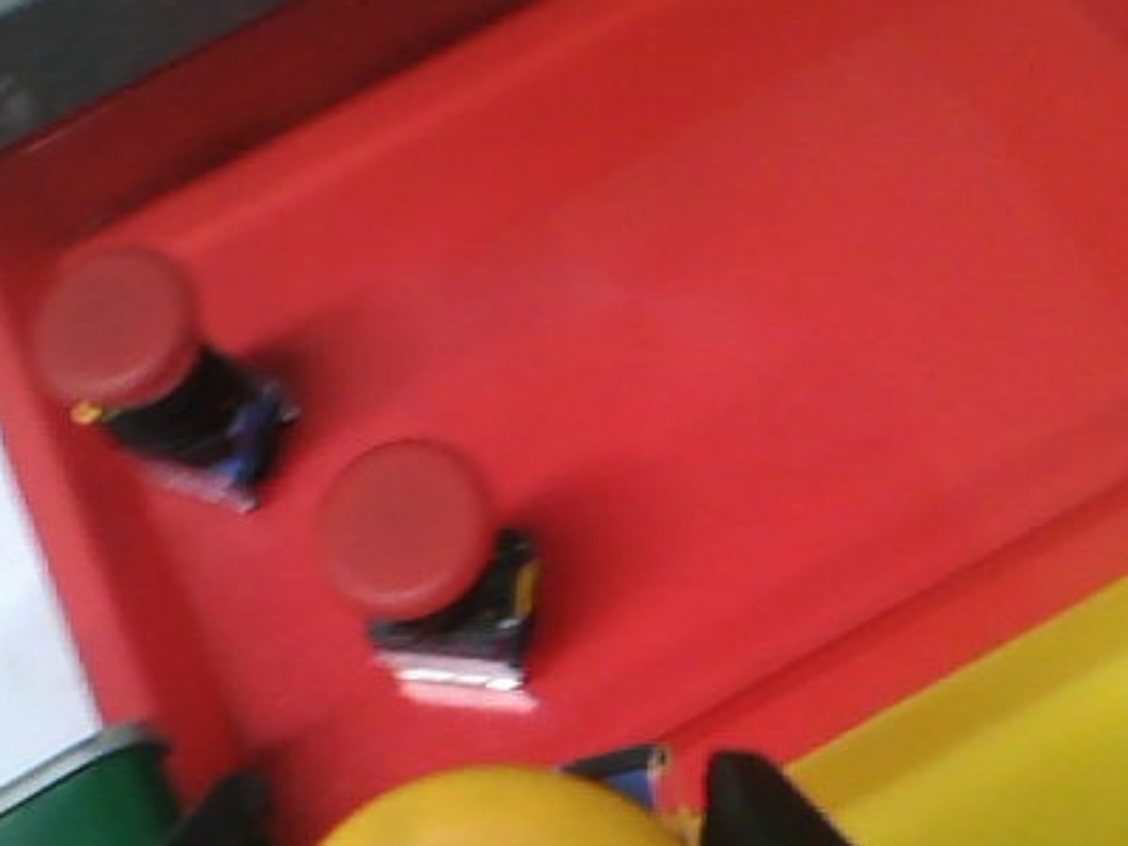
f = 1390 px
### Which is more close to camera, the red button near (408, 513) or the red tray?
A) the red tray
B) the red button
B)

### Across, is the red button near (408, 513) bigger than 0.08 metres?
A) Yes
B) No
B)

